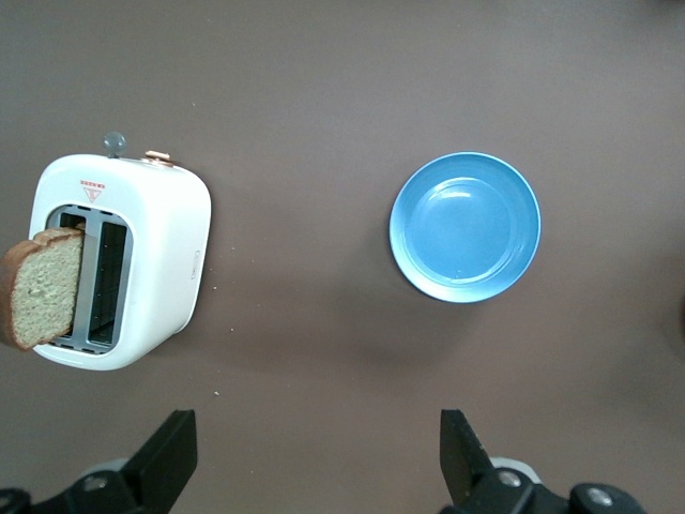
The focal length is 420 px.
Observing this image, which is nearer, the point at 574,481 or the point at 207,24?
the point at 207,24

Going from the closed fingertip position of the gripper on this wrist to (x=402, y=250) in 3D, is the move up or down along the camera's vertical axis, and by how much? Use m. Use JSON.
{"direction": "up", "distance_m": 0.078}

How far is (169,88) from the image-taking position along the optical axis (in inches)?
21.42

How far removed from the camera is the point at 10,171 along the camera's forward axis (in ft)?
1.84

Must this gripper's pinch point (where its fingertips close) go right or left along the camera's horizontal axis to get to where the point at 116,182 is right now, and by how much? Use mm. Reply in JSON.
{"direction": "left", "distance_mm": 213}

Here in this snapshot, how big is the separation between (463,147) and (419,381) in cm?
33.5

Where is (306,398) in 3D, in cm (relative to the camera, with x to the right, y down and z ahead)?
(-5.8, 20.2, 60.8)

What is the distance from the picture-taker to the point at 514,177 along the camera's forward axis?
53.5 centimetres

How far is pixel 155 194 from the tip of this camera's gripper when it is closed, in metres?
0.33

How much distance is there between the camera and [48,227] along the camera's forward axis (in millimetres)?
413

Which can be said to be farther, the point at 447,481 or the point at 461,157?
the point at 461,157

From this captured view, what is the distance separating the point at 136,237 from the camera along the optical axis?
1.340 ft

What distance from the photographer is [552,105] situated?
54.3 cm

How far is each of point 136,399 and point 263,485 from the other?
0.23 metres

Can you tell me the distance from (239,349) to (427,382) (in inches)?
10.92

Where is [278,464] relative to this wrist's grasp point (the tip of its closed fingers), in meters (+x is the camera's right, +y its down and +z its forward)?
(-0.092, 0.244, 0.460)

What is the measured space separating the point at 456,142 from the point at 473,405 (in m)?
0.38

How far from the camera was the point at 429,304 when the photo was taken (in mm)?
585

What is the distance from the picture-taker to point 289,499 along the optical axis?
63.4cm

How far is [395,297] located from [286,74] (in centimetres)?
33.3

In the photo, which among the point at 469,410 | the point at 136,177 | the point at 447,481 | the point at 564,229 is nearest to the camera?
the point at 447,481

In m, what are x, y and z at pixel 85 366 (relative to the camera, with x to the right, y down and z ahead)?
(-0.273, 0.110, 0.430)

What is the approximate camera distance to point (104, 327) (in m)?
0.45

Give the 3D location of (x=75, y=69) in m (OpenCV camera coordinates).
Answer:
(-0.356, -0.254, 0.541)

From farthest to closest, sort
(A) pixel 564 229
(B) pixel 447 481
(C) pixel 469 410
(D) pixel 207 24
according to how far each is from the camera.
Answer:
1. (C) pixel 469 410
2. (A) pixel 564 229
3. (D) pixel 207 24
4. (B) pixel 447 481

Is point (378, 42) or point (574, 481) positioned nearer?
point (378, 42)

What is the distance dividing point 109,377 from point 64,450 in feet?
0.47
